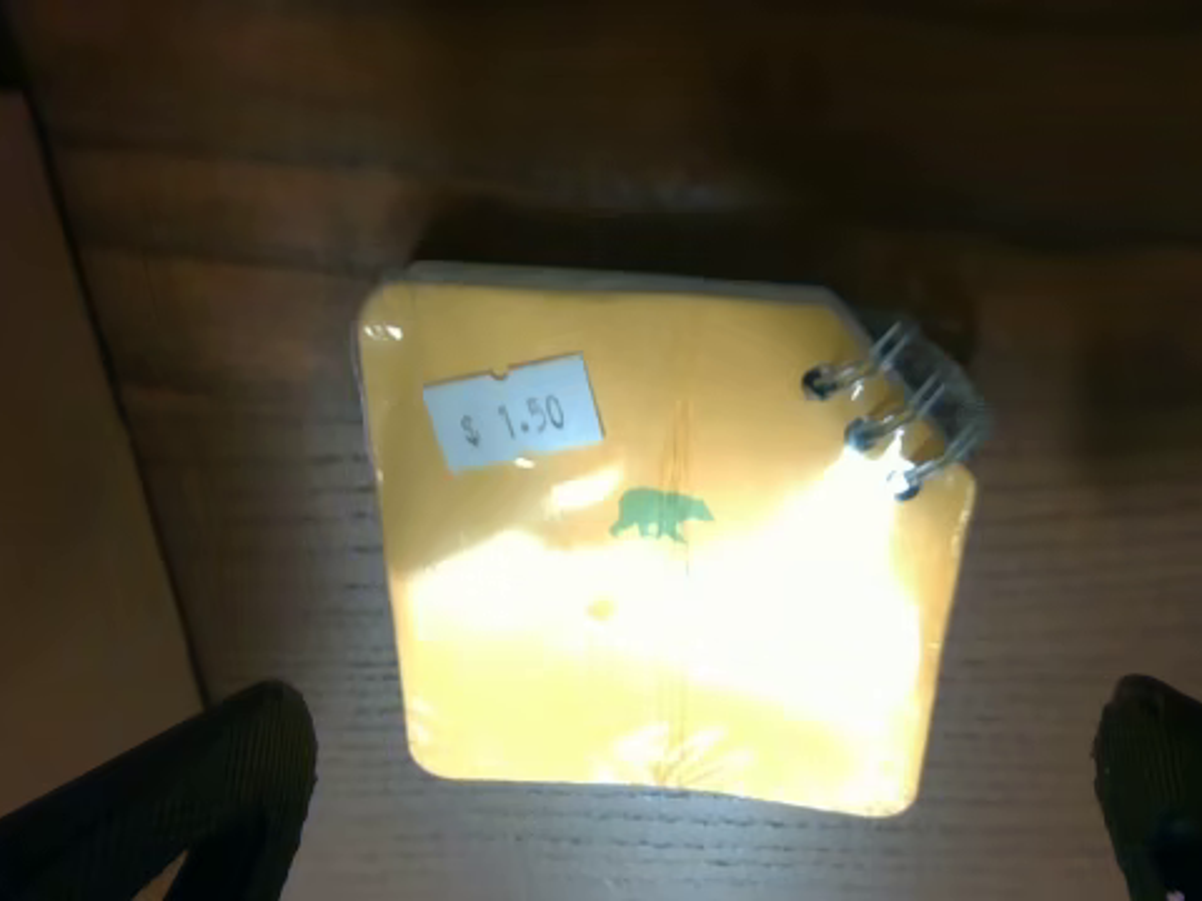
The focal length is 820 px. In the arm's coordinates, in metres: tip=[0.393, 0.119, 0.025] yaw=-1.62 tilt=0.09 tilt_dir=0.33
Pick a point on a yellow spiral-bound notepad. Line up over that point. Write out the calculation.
Yellow spiral-bound notepad: at (672, 574)
Where the gripper would land: (700, 649)
Gap right in the picture ~ -0.004 m
Gap up in the picture ~ 0.012 m
Picture right, in the arm's axes = (cos(yaw), sin(yaw)) = (cos(-1.62), sin(-1.62)) = (-0.049, -0.999)
Picture up, in the arm's axes = (-sin(yaw), cos(yaw)) = (0.999, -0.049)
Move = gap right * picture right + gap up * picture up = -0.004 * (-0.049, -0.999) + 0.012 * (0.999, -0.049) = (0.012, 0.003) m
New position = tip + move = (0.393, 0.119) + (0.012, 0.003) = (0.405, 0.122) m
Length of the move = sqrt(0.012**2 + 0.003**2) = 0.012 m
Lined up to begin with (within 0.02 m)? 0.012 < 0.02, so yes
